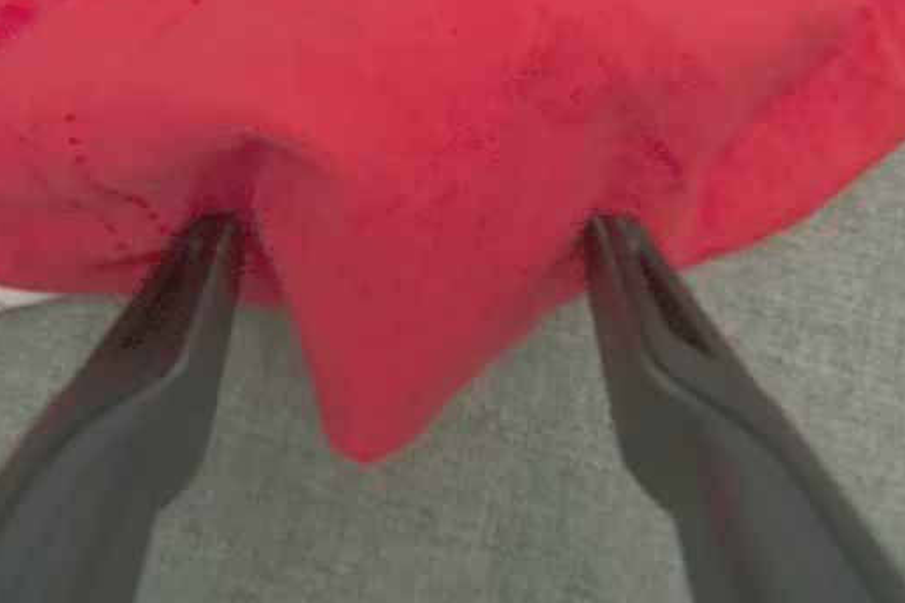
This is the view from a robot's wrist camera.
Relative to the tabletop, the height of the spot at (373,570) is 0.0 cm.
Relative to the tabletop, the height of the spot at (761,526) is 5.4 cm.
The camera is 12.7 cm above the tabletop.
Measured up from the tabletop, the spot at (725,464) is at 5.1 cm.
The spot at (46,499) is 5.5 cm above the tabletop.
